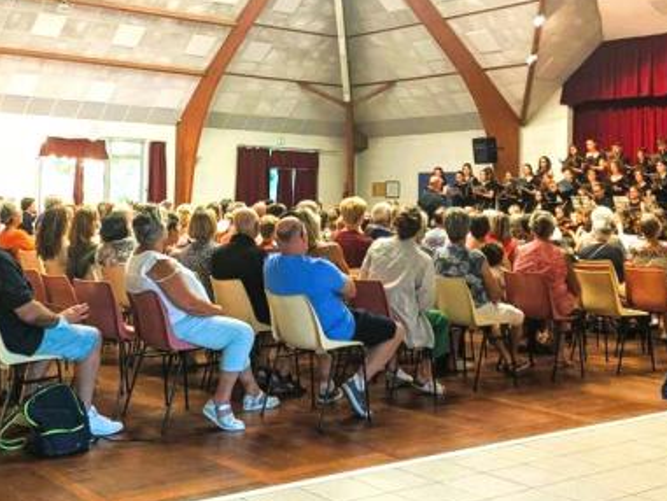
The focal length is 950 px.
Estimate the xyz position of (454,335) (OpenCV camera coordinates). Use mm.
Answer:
(881, 623, 7044)

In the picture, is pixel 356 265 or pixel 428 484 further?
pixel 356 265

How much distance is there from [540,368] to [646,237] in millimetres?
1754

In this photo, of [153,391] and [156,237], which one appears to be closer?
[156,237]

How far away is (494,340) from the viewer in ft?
22.3

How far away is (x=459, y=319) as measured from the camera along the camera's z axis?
20.5 feet

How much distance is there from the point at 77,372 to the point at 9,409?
656 millimetres

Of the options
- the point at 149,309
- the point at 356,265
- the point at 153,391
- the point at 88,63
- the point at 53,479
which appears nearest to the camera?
the point at 53,479

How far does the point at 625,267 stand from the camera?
25.2 ft

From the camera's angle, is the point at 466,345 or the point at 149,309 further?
the point at 466,345

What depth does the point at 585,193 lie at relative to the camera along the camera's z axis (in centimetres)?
1422

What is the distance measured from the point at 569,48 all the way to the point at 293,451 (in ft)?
41.4

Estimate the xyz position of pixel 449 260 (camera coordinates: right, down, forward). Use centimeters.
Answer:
(76, 6, 631)

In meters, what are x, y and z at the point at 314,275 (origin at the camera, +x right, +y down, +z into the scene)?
(-0.10, 0.13, 5.01)

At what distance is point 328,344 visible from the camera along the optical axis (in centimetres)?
500

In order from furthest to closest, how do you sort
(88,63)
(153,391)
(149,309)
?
1. (88,63)
2. (153,391)
3. (149,309)

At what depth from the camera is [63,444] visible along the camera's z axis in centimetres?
428

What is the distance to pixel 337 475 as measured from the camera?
4.11 metres

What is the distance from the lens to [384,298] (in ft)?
17.8

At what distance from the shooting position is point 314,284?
5006 millimetres

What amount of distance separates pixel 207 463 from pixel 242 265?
5.44 feet

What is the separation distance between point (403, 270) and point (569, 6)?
399 inches

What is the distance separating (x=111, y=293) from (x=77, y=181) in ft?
40.1
